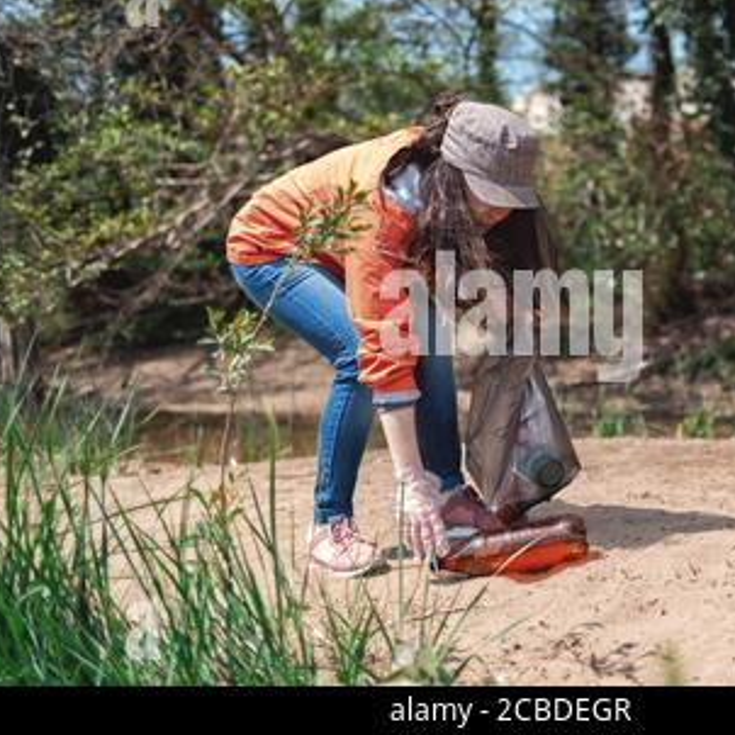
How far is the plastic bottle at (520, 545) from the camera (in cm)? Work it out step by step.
Edge pixels: (434, 569), (586, 531)
Real size ≈ 36.0 cm
Apparent size = √((586 - 434)² + (569 - 531)²) = 157 px
Focal length ≈ 1340 px
Distance = focal length · real size / apparent size = 1340 · 36.0 / 157 = 307.3 cm
